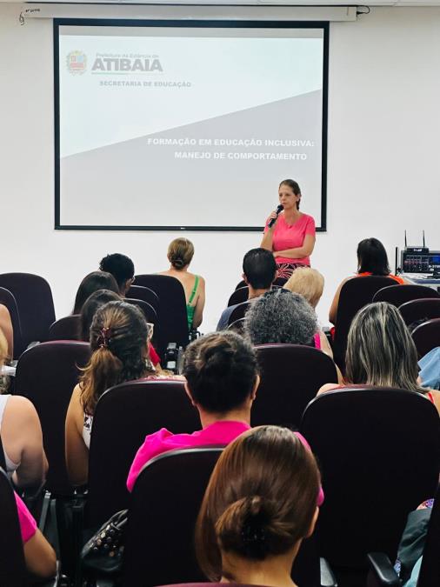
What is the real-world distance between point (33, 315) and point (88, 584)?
310 cm

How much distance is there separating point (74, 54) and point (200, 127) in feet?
4.40

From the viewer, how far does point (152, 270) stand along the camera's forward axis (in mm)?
8078

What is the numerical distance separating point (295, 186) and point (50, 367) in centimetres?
398

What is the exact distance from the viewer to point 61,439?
10.3 ft

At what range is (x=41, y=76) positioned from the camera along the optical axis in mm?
7816

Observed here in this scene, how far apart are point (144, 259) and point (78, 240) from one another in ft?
2.15

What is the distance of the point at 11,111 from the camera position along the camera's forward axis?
7.90m

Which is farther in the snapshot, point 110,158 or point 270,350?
point 110,158

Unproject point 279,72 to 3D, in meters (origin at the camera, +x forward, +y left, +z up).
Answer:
(7.87, -0.56, 2.07)

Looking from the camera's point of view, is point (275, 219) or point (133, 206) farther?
point (133, 206)

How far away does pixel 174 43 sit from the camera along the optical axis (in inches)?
307

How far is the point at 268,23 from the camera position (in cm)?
772

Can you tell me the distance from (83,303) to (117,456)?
1805 mm

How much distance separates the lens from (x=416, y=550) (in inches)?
75.9

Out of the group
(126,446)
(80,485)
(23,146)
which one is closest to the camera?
(126,446)

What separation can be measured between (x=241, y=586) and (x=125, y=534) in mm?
790

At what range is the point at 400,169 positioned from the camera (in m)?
8.00

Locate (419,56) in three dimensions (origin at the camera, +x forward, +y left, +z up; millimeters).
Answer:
(7840, -1864, 2218)

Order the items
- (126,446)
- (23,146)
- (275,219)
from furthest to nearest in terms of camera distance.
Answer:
(23,146) → (275,219) → (126,446)

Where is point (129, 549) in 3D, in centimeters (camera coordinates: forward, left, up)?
(180, 20, -55)

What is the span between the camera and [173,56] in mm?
7805

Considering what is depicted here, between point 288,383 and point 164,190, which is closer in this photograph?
point 288,383
